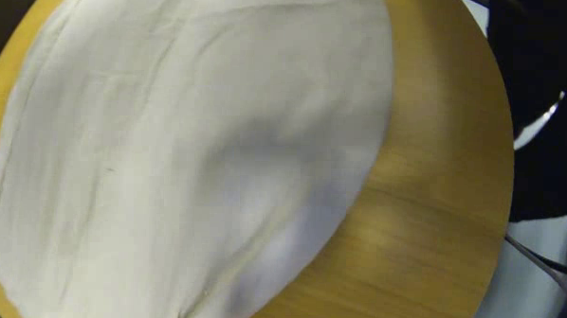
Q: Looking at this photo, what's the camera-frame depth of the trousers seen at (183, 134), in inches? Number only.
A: 6.2
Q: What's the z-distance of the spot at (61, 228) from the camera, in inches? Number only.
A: 6.6
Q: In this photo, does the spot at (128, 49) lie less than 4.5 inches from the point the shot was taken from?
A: no
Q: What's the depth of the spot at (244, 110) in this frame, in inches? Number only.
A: 5.9
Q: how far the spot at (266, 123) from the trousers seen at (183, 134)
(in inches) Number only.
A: 1.9
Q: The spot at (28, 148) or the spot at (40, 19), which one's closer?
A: spot at (28, 148)
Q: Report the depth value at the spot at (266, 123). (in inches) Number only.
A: 5.7
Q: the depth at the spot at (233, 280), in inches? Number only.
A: 4.7
